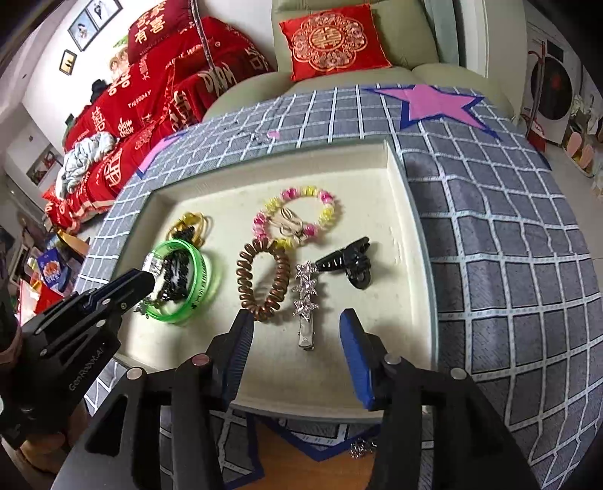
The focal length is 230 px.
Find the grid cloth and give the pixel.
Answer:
(508, 225)

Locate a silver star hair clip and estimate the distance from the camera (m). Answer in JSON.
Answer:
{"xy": [306, 297], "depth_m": 0.157}

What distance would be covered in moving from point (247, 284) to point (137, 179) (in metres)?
0.43

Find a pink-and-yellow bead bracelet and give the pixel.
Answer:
[260, 225]

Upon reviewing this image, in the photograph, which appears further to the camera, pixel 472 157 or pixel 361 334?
pixel 472 157

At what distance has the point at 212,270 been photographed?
7.74 inches

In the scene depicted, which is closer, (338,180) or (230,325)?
(230,325)

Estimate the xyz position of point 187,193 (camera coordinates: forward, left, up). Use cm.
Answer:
(25.9, 13.5, 8.0)

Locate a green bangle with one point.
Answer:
(203, 271)

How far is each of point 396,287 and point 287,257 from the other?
8.1 centimetres

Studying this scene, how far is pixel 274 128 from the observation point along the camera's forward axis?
30.6 cm

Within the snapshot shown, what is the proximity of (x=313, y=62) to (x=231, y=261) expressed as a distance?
2.966 ft

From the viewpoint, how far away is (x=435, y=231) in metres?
0.16

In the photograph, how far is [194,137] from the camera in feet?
1.31

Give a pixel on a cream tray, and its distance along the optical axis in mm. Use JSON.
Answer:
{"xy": [377, 210], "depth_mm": 181}

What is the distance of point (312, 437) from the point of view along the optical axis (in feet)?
0.37

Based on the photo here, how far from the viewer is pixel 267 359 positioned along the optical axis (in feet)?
0.48

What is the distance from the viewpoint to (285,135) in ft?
0.93

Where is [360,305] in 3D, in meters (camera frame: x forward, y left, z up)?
(0.148, -0.043, -0.032)

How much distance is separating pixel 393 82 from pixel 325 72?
0.29 meters

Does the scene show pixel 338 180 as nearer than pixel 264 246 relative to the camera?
No

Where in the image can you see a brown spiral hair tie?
(241, 279)

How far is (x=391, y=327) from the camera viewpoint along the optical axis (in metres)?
0.14
